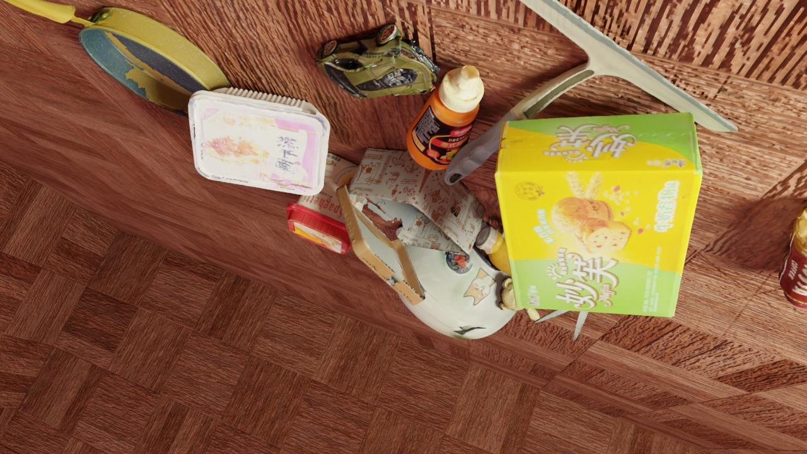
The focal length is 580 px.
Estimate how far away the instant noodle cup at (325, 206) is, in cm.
90.6
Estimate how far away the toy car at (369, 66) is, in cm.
57.9
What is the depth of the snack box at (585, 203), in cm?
53.9
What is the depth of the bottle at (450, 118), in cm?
58.8
